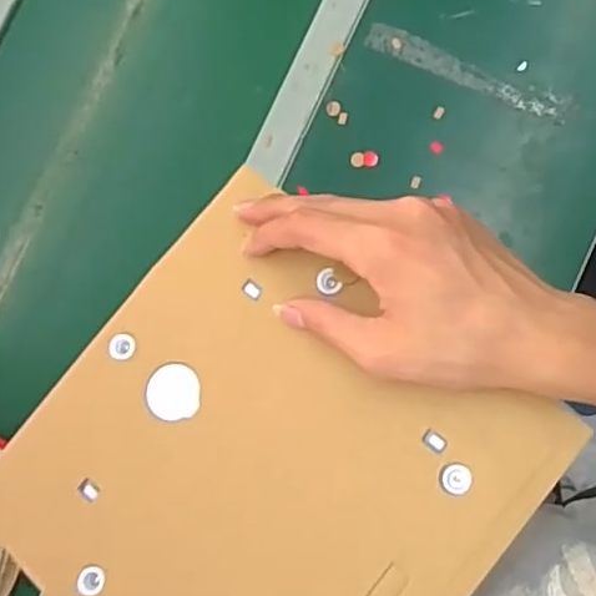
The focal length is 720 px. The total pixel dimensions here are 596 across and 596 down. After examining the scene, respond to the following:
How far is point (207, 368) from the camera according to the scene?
358 mm

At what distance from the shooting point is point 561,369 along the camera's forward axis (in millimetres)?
287

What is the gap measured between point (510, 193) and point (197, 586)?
18.56 inches

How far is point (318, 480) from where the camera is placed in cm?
33.2

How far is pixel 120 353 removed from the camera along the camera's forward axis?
1.217ft

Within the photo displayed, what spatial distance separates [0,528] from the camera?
373mm

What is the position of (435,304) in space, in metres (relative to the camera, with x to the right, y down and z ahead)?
(0.058, 0.003, 0.291)

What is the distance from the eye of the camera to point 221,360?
0.358m

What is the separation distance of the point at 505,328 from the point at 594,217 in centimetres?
41.0

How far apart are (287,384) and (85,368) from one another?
0.338 ft

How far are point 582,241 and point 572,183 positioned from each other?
0.056m

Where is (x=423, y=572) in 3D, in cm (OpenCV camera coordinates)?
(5.5, 11.7, 30.1)

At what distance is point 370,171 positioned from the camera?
694 mm

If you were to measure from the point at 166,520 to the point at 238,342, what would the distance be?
89mm

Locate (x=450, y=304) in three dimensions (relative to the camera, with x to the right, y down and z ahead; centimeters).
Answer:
(6.4, 0.3, 28.9)

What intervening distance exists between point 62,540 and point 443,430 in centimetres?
18.6

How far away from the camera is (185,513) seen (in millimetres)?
349

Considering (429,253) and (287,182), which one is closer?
(429,253)

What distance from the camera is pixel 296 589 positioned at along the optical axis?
1.062 feet
